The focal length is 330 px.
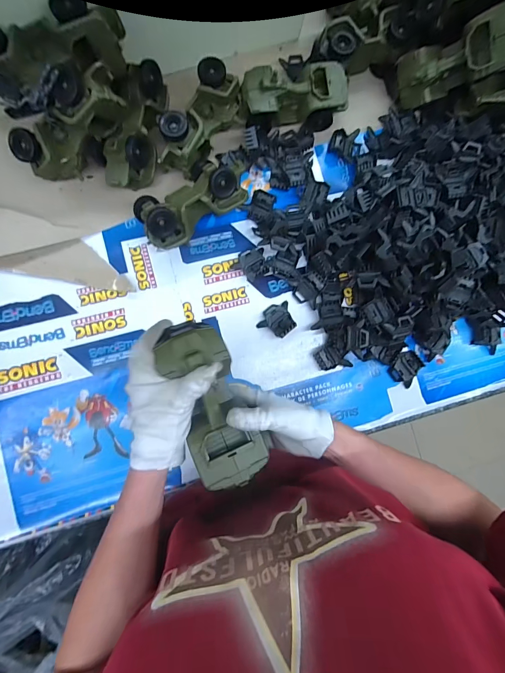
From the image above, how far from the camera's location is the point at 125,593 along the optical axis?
0.996 feet

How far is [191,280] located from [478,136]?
0.54 m

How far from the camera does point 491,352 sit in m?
0.59

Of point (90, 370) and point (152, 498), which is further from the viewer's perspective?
point (90, 370)

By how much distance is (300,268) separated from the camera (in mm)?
571

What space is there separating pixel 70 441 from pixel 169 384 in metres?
0.30

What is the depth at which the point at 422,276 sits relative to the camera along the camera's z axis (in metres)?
0.52

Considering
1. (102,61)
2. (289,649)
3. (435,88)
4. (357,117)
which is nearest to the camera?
(289,649)

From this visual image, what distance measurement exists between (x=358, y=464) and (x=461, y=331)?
0.38 m

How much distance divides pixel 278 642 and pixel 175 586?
0.07m

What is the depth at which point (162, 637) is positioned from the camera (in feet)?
0.61

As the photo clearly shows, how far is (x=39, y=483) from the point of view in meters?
0.51

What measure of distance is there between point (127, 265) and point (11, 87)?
26.3 centimetres

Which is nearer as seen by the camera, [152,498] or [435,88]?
[152,498]

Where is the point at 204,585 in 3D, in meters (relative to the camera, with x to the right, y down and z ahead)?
(-0.031, 0.161, 0.212)

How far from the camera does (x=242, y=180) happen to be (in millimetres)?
587

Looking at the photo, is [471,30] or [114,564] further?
[471,30]

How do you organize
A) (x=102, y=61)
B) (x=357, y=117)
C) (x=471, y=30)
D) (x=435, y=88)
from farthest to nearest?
(x=357, y=117) → (x=435, y=88) → (x=471, y=30) → (x=102, y=61)

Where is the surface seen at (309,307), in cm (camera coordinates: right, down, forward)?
(9.9, -5.0, 56.9)

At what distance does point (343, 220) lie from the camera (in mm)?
534

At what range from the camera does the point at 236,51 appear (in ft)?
1.99

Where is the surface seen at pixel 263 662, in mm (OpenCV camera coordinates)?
(6, 166, 167)

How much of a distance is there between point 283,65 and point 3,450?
816 mm
